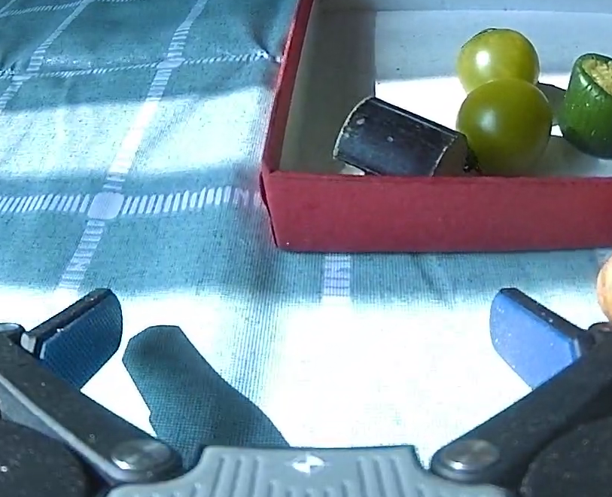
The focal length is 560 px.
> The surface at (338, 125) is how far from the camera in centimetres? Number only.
22.3
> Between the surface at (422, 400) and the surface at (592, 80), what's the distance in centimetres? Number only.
13.2
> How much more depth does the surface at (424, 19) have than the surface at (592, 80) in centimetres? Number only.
9.9
